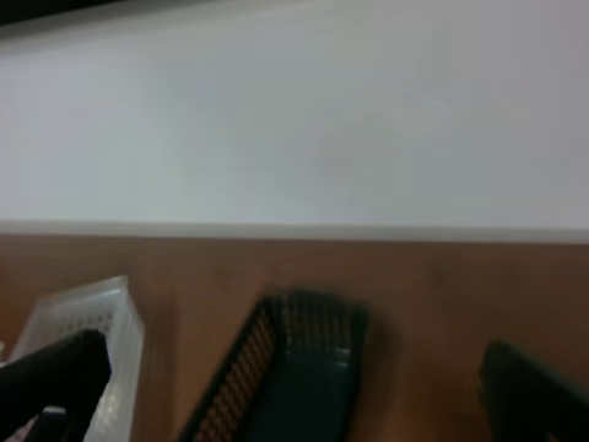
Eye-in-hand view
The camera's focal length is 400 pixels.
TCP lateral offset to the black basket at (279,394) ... left: 1.4 cm
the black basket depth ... 43.9 cm
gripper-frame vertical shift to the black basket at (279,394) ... down: 28.7 cm
